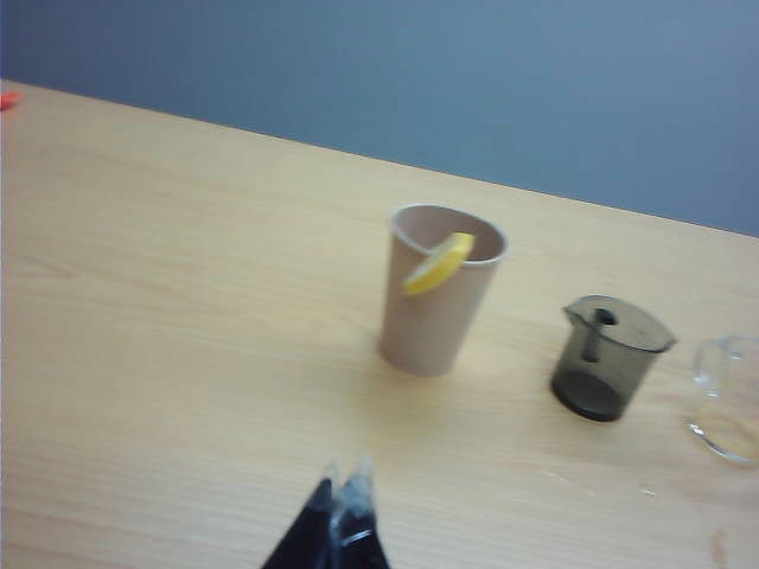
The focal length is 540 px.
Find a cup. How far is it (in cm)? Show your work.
Location: (425, 326)
Edge pixels: (389, 360), (459, 210)
Apparent size = √((459 − 389)² + (360 − 210)²) = 166 px
True size ≈ 10.9 cm
Depth = focal length × true size / apparent size = 540 × 10.9 / 166 = 35.5 cm
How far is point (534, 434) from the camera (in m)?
0.324
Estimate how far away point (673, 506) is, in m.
0.298
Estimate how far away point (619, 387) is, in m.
0.328
